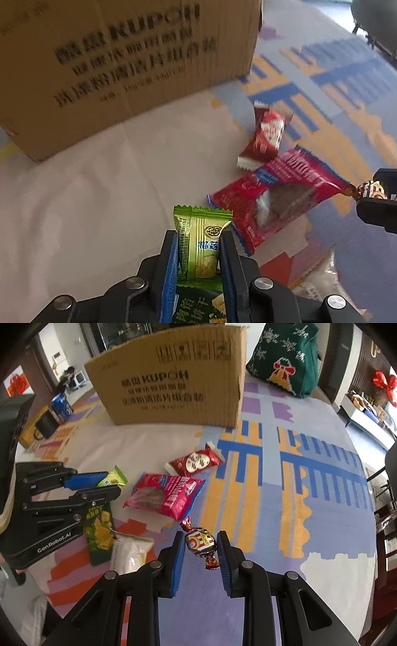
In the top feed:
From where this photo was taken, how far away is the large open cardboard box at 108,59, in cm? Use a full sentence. From the viewpoint of this photo, the large open cardboard box at 108,59 is 14.9 centimeters away.
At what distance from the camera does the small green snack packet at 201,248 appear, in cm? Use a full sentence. Measured from the camera, the small green snack packet at 201,248 is 11.5 centimeters away.
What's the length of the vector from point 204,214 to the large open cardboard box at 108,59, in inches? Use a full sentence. Measured in 3D, the distance from point 204,214 to the large open cardboard box at 108,59 is 4.8 inches.
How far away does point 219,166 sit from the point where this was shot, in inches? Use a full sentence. From the viewpoint of this photo, point 219,166 is 7.2 inches away.
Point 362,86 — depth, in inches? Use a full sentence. The camera sees point 362,86 at a depth of 9.3 inches.
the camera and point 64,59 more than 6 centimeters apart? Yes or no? yes
